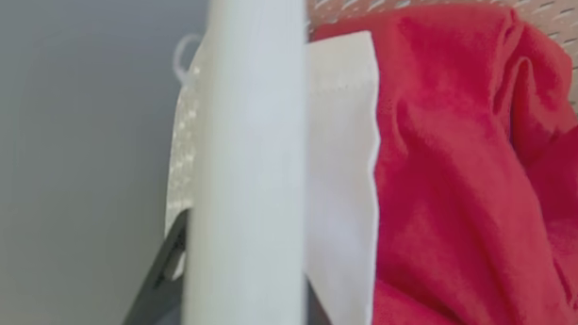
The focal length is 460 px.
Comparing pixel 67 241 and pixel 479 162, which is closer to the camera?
pixel 479 162

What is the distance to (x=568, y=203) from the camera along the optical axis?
14.6 centimetres

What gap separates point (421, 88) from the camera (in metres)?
0.133

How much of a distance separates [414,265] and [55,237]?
0.437 feet

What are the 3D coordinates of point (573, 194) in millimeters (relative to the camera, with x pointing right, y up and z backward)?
(81, -10, -145)

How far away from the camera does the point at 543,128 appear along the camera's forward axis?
0.558 ft

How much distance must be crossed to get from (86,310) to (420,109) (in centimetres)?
14.2

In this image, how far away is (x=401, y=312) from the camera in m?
0.121

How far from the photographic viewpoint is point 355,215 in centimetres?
10.6

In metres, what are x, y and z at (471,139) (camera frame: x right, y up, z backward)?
(0.045, 0.005, -0.124)

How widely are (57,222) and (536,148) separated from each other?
176 millimetres

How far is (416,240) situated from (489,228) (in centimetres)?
1.7

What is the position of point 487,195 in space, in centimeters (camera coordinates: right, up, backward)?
(4.6, -0.8, -11.7)

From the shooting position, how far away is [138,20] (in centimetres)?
19.8

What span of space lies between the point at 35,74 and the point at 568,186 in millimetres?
189

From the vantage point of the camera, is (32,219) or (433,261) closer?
(433,261)

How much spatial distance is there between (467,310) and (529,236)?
0.076 ft

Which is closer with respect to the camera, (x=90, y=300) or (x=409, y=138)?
(x=409, y=138)

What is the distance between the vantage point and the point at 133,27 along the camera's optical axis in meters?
0.196

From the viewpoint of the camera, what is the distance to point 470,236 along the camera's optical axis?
120mm

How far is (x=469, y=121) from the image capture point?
12.9 centimetres
